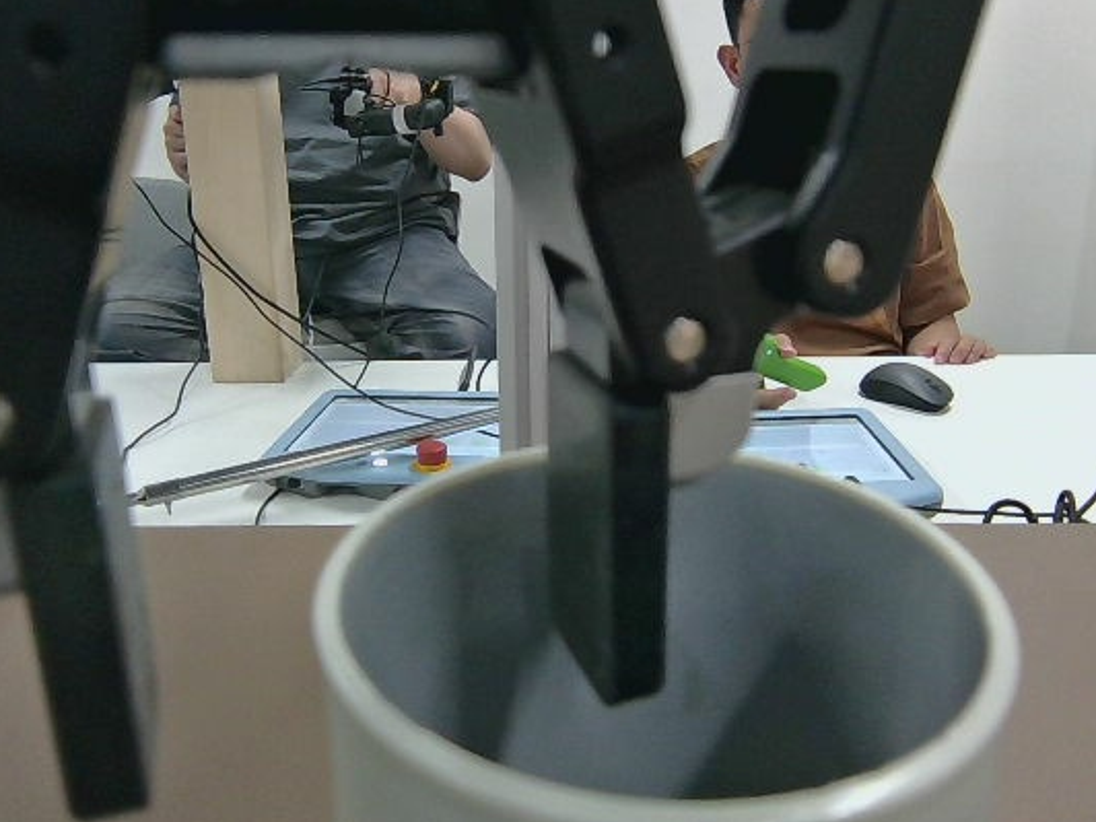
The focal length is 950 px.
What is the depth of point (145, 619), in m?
0.104
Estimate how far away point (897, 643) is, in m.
0.134
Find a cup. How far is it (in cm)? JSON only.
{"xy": [833, 699], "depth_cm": 14.6}
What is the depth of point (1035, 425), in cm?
105.4
